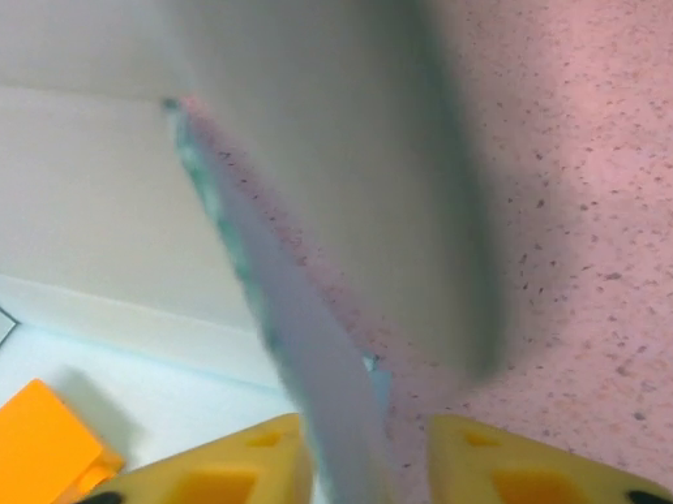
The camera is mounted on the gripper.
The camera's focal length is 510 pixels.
| the spot at pixel column 545, row 69 camera depth | 297 mm |
| the spot at pixel column 269, row 156 depth from viewpoint | 254 mm |
| the orange block seen at column 29, row 459 or the spot at pixel column 607, row 20 in front | the orange block seen at column 29, row 459 |
| Euclidean the spot at pixel column 46, row 310–the orange block seen at column 29, row 459 | 49 mm |
| camera depth of the spot at pixel column 573, row 373 | 191 mm |
| distance from camera to the spot at pixel column 46, row 310 | 179 mm |
| the spot at pixel column 277, row 392 distance from lens | 183 mm |
| the spot at pixel column 68, row 367 camera depth | 191 mm |
